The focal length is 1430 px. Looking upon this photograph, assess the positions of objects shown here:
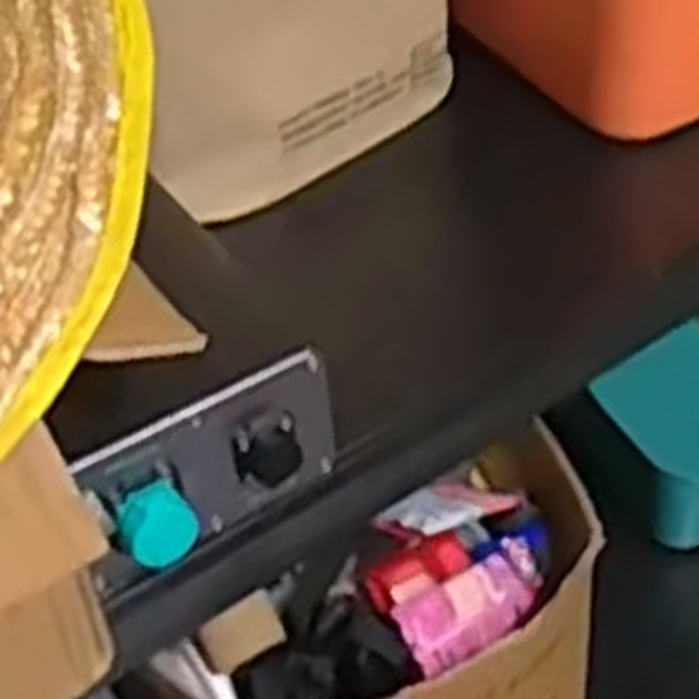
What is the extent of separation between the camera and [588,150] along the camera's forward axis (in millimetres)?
832

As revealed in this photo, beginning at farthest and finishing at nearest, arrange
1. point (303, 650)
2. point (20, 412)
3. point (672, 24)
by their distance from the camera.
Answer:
point (303, 650)
point (672, 24)
point (20, 412)

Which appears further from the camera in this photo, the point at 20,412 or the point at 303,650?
the point at 303,650

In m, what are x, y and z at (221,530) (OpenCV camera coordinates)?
(-0.056, 0.079, 0.629)

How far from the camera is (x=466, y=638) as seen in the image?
0.87 m

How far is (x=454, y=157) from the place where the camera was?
0.83 meters

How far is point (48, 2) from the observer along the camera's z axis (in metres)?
0.54

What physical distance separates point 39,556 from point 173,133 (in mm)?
320

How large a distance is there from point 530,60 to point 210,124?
197 mm

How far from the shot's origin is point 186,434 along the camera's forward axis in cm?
59.4

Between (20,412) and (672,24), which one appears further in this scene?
(672,24)

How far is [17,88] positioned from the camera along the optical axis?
1.726ft

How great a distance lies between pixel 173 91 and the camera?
0.73m

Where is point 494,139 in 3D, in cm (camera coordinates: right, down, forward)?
(8.6, -12.4, 83.7)

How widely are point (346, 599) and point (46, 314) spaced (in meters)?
0.45

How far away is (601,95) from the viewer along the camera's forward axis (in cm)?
80.6

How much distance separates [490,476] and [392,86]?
1.014 ft

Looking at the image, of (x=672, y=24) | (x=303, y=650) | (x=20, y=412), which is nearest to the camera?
(x=20, y=412)

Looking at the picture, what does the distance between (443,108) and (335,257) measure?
0.395 ft

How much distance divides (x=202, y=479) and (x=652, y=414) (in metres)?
0.60

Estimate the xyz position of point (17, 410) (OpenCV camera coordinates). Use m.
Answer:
(-0.101, 0.018, 0.440)

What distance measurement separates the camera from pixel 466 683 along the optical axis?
0.84 metres
